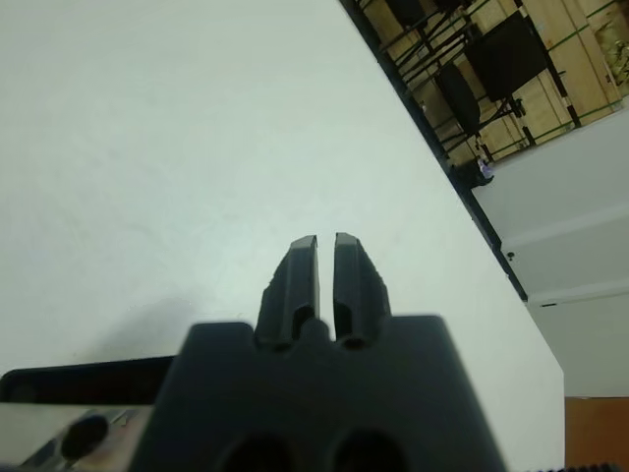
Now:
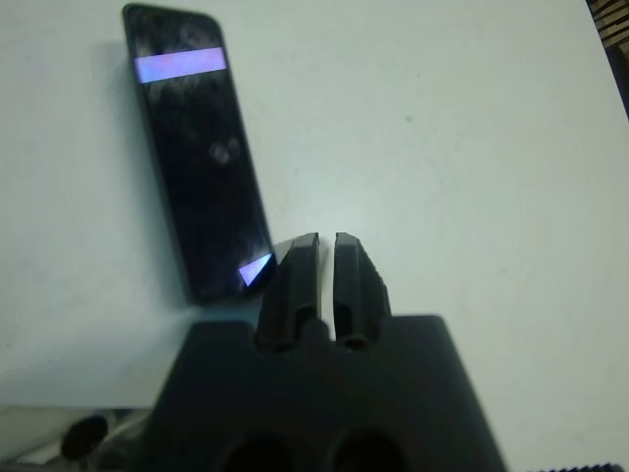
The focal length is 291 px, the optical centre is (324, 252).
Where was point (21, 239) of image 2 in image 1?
out of view
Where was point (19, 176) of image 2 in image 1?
out of view
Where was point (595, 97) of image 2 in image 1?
[415, 197]
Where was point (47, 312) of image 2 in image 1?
out of view
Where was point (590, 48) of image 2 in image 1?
[404, 151]
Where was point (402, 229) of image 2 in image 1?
out of view
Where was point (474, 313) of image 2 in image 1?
out of view
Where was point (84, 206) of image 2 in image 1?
out of view
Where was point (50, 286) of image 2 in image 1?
out of view
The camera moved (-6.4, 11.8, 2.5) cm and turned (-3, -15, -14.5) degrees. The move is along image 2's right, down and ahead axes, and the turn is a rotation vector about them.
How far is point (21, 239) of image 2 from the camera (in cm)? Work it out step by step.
Same point in image 1: out of view, so can't triangulate
Estimated depth: about 7.6 cm
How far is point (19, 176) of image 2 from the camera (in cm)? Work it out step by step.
Same point in image 1: out of view, so can't triangulate
Estimated depth: about 7.7 cm
